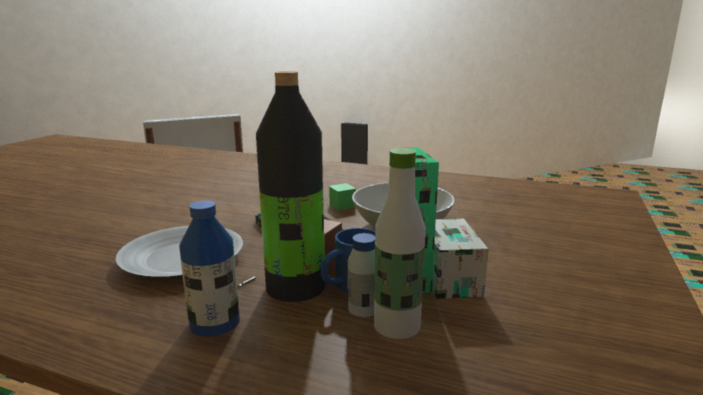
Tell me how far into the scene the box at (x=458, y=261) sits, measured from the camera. 679 millimeters
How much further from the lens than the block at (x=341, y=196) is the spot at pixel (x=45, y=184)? 186 millimeters
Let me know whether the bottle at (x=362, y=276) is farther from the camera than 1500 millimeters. no
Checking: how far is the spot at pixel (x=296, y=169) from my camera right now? 629 millimeters
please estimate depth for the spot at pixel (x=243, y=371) 549 millimeters
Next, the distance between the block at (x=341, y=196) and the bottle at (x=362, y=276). 415 millimeters
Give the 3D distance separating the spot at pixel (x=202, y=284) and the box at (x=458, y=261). 340 millimeters
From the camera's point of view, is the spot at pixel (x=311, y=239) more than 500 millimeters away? yes
